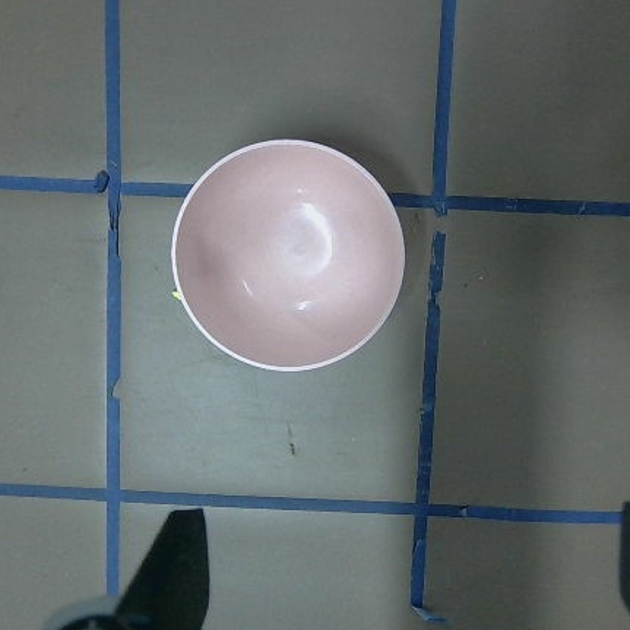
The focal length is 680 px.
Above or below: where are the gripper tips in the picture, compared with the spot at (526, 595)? Above.
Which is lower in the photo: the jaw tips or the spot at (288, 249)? The jaw tips.
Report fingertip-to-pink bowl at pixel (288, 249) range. 34.9 centimeters.
